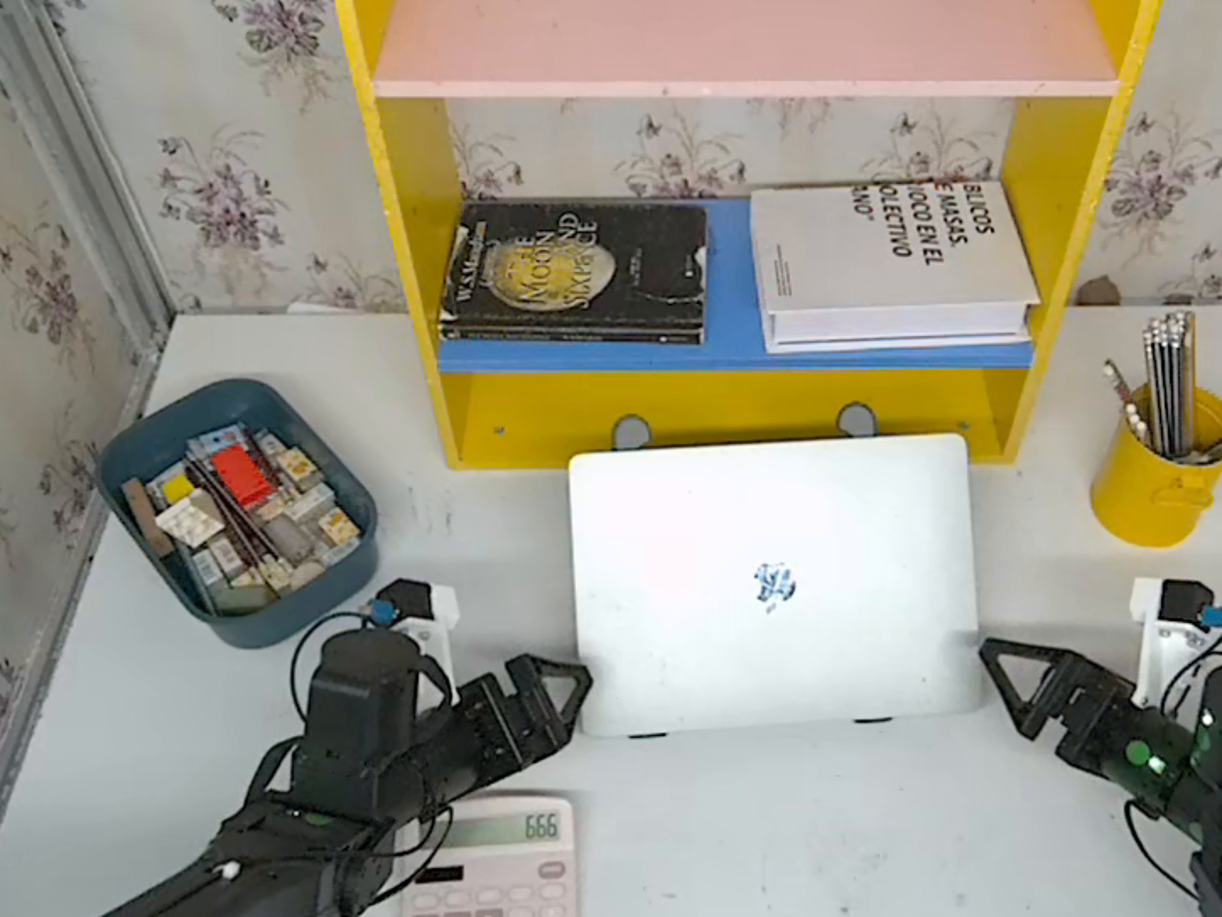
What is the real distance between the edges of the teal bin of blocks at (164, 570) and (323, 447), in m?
0.16
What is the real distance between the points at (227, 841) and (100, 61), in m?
0.75
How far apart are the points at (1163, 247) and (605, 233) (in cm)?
57.4
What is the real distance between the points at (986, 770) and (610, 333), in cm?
44.8
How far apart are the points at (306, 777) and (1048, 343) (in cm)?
64.3
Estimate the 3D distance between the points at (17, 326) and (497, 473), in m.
0.42
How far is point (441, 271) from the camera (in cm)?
102.4
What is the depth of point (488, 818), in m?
0.87
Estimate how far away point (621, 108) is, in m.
1.12
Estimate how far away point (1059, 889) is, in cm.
87.8
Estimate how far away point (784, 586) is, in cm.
92.3
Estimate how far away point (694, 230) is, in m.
1.07
